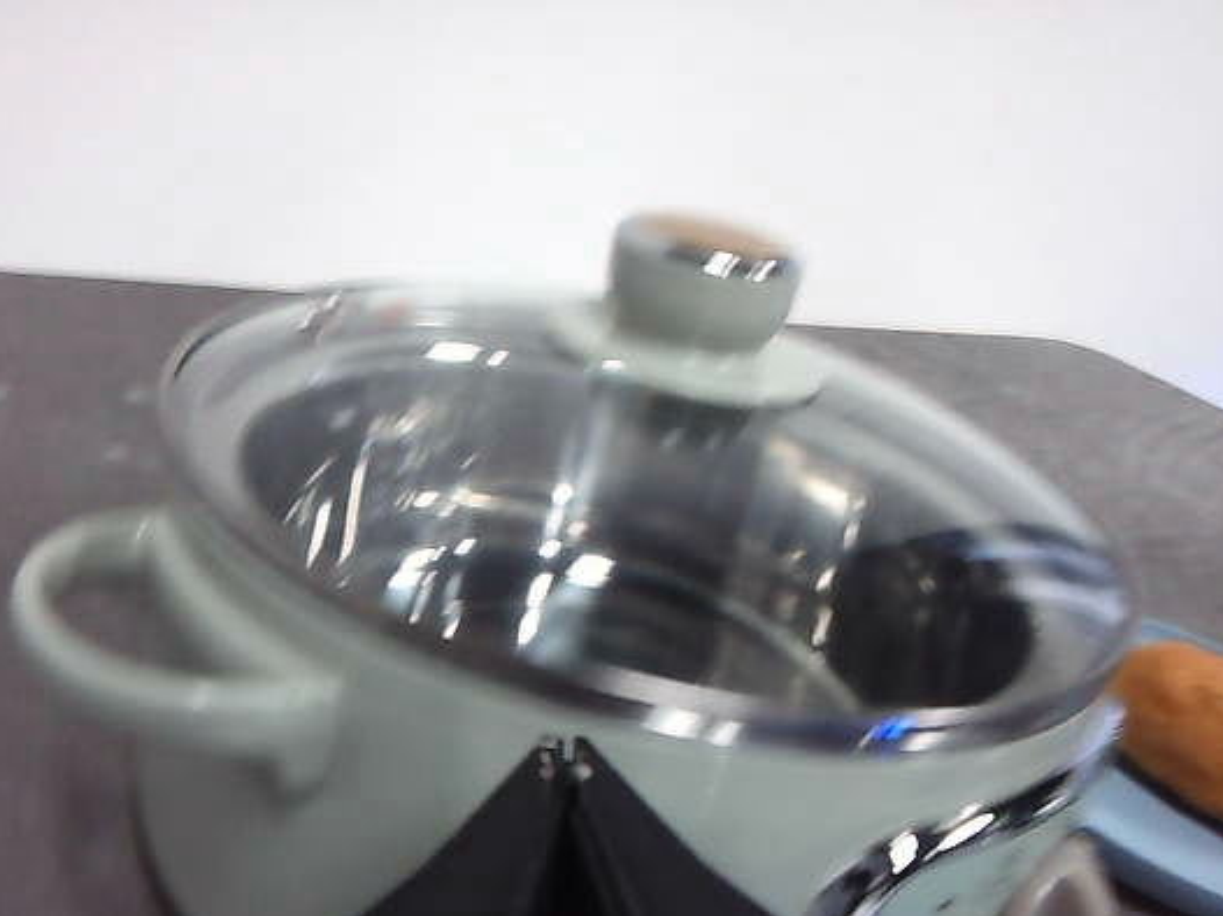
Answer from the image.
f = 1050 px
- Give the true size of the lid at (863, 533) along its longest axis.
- about 0.238 metres
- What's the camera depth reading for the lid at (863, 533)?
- about 0.328 metres
